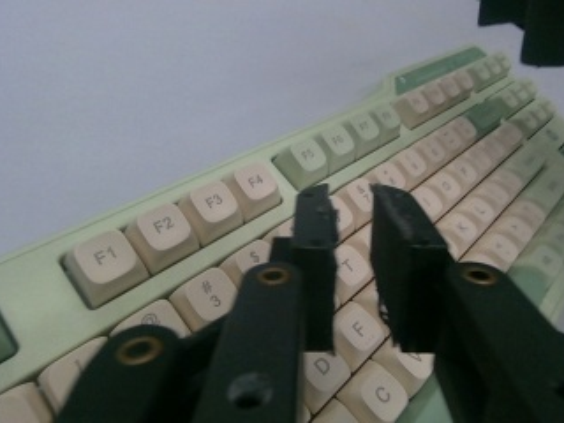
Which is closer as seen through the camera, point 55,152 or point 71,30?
point 55,152

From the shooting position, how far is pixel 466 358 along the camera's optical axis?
6.7 cm

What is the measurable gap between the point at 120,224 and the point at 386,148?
0.125 m

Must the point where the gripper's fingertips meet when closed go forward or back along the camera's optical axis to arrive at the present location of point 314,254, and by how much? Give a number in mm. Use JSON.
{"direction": "back", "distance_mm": 32}

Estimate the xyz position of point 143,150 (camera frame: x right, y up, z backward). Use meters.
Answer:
(-0.066, 0.029, -0.191)

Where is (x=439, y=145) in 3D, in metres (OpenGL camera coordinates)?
(0.081, 0.034, -0.191)

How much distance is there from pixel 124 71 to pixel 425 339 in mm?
213

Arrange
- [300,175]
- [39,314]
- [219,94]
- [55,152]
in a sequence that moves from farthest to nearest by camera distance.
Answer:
[219,94] > [55,152] > [300,175] > [39,314]

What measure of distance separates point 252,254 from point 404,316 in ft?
0.205

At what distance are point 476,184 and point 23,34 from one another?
10.15 inches

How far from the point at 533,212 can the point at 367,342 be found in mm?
125

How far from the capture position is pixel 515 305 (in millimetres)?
61

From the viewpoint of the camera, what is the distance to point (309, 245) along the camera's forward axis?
0.079 m

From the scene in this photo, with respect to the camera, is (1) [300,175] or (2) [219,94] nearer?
(1) [300,175]

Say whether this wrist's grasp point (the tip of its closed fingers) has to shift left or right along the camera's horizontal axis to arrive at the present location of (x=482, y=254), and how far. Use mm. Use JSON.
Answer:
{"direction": "right", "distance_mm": 69}

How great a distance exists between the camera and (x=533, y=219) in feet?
0.600

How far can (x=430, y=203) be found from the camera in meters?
0.170

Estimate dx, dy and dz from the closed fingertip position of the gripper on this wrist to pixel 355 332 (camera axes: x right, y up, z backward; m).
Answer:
(0.006, -0.038, -0.015)

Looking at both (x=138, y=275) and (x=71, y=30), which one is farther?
(x=71, y=30)

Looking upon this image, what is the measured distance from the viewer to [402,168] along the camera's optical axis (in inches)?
6.89

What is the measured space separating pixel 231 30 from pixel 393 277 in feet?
0.799

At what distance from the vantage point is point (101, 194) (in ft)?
0.562

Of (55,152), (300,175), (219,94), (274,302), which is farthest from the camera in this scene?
(219,94)

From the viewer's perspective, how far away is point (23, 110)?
0.188 meters

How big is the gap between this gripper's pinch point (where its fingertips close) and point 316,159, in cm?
5.5

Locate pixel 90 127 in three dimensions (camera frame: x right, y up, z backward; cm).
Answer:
(-9.2, 4.0, -19.2)

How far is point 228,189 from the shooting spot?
138 mm
